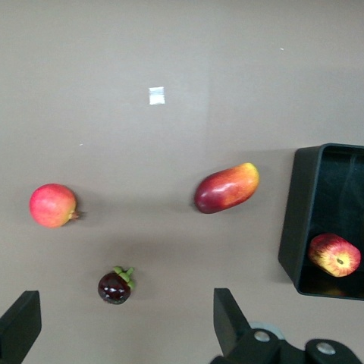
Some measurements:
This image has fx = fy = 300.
Exceeds 9.9 cm in width: the mangosteen seen at (115, 286)? Return a boolean. -> False
The round fruit seen at (54, 206) width? -> 8.1 cm.
What depth would a depth sensor at the camera report for the round fruit seen at (54, 206)? -> 49.3 cm.
